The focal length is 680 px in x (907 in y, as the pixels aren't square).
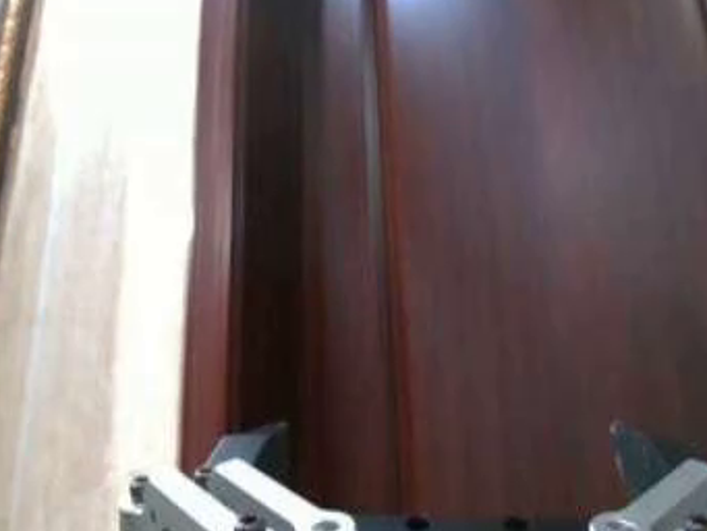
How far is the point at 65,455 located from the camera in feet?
3.03

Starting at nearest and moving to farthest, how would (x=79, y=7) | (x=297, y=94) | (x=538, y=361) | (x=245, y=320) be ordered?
(x=538, y=361) < (x=245, y=320) < (x=297, y=94) < (x=79, y=7)

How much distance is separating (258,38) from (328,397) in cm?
38.5

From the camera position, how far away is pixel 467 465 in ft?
2.18

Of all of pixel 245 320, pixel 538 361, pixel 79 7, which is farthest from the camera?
pixel 79 7

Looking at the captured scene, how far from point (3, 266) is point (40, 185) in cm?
12.7

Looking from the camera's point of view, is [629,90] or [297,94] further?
[297,94]

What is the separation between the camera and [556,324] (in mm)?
640

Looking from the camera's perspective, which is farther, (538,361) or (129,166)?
(129,166)

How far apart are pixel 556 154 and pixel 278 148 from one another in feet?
1.24

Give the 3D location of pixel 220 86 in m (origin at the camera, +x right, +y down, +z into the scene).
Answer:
(-0.170, -0.175, 0.887)

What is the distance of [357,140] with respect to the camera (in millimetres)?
885

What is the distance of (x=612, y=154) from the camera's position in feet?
2.12

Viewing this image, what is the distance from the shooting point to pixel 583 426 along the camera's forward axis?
1.964 ft

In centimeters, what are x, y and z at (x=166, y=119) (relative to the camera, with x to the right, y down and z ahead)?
(-26.5, -15.9, 99.1)

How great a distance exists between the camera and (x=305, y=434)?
0.80 meters

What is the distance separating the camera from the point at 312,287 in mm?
865

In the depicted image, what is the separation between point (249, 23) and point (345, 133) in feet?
0.58

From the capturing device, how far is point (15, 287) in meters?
1.09

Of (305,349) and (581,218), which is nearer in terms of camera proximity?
(581,218)

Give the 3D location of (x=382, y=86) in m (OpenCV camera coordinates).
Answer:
(0.039, -0.177, 0.881)

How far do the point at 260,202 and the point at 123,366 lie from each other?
9.39 inches

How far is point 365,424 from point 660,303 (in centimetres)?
32.9
